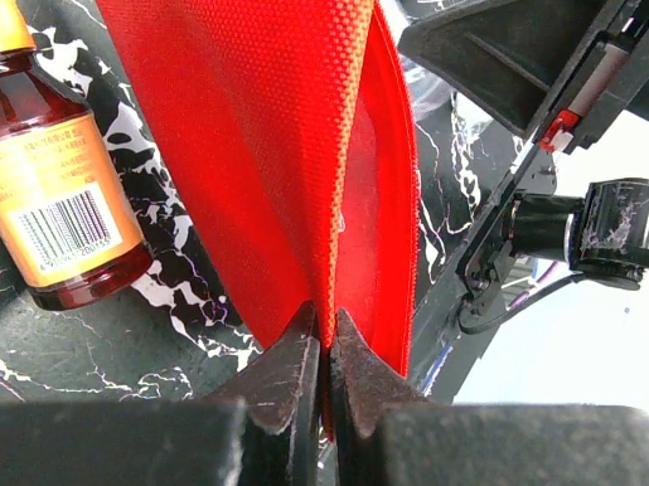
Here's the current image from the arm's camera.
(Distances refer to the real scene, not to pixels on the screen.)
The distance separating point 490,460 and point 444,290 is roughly 0.40 m.
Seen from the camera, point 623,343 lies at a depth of 0.92 m.
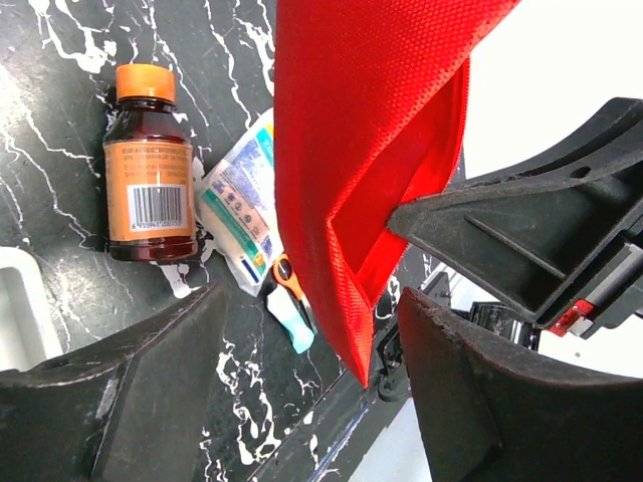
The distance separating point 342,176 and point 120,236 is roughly 0.14 m.
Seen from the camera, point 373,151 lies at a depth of 0.10 m.
